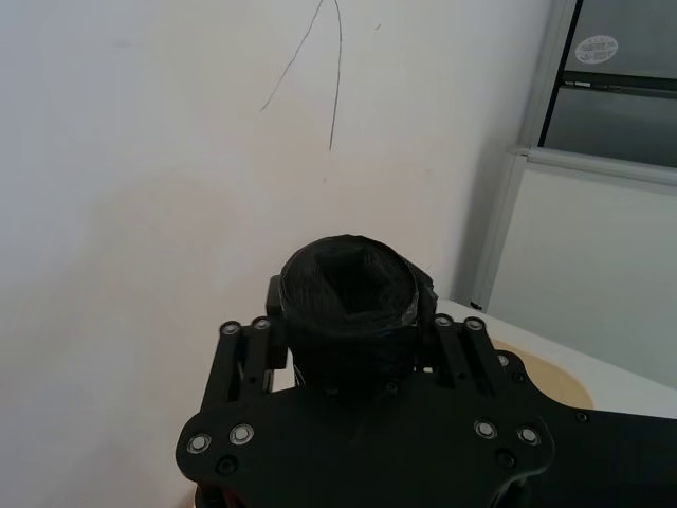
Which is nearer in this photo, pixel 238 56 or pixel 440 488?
pixel 440 488

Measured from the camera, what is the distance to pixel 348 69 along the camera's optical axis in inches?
13.00

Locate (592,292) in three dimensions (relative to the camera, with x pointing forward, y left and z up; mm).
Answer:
(845, -523, -76)

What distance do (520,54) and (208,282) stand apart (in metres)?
0.74

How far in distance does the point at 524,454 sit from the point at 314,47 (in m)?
0.28

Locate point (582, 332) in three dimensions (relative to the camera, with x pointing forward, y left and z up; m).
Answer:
(0.879, -0.521, -0.165)

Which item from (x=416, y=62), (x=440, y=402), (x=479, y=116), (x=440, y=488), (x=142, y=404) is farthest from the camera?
(x=479, y=116)

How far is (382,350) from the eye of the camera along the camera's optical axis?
5.13 inches

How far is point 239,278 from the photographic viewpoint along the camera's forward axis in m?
0.31

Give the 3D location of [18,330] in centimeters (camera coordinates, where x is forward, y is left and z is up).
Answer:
(18.6, 14.4, -3.4)

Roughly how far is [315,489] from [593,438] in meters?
0.08

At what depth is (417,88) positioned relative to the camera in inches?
17.54

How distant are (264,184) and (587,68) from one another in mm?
1183

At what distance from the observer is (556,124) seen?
3.882 ft

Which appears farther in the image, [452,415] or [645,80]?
[645,80]

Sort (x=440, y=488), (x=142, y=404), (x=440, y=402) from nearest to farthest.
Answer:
(x=440, y=488), (x=440, y=402), (x=142, y=404)

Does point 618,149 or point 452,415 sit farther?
point 618,149

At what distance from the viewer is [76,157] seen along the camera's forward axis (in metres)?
0.18

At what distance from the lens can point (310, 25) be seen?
276mm

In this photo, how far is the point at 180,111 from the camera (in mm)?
216

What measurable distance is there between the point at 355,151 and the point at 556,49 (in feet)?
2.69

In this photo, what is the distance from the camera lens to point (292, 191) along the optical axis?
323 millimetres

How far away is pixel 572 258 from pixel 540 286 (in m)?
0.09
